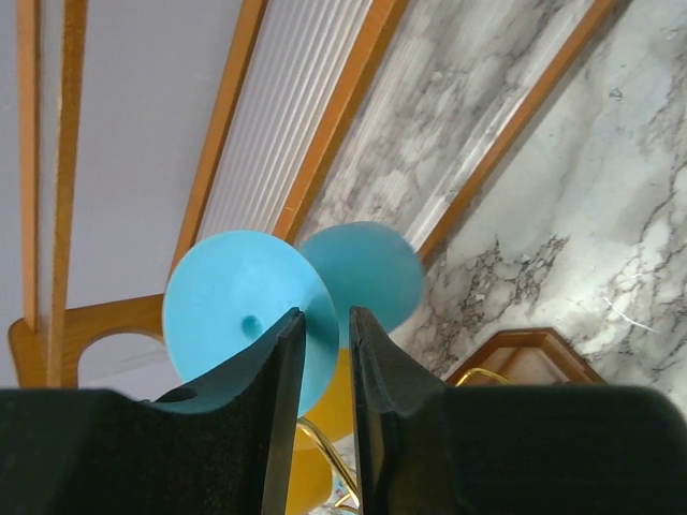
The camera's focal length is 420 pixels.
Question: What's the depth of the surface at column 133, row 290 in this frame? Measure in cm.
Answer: 61.1 centimeters

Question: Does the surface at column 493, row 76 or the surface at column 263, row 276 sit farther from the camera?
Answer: the surface at column 493, row 76

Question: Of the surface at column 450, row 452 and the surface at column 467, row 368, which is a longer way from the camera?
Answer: the surface at column 467, row 368

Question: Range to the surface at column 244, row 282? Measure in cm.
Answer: 15.9 centimeters

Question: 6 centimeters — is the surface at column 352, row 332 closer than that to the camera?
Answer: no

